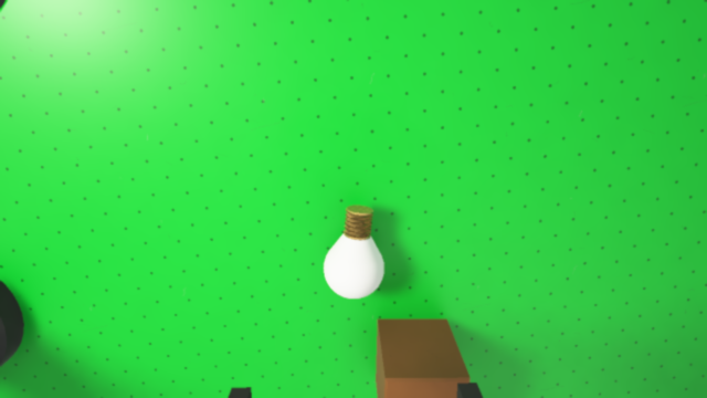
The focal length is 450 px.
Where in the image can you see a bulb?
(355, 257)

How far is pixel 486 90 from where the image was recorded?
0.273 meters

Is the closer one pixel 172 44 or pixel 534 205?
pixel 172 44

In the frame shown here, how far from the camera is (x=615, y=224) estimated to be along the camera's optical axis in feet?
0.985

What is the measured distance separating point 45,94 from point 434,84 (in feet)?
0.757

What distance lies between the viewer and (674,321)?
0.322 m

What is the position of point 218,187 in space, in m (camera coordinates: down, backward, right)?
(-0.007, -0.288, -0.086)

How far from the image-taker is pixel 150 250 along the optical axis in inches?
11.77

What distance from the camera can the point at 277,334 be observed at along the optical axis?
1.048ft

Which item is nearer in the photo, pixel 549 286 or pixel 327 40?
pixel 327 40

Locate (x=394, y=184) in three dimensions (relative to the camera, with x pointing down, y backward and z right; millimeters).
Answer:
(-9, -289, 26)

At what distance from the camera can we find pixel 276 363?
326 mm

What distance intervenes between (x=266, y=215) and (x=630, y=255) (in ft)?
0.803

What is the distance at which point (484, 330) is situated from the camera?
0.322 m

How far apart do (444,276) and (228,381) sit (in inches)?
6.84

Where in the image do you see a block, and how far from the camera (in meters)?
(418,359), 0.273 meters

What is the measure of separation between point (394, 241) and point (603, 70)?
163mm

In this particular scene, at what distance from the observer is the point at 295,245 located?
30.0 cm

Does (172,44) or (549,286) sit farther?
(549,286)
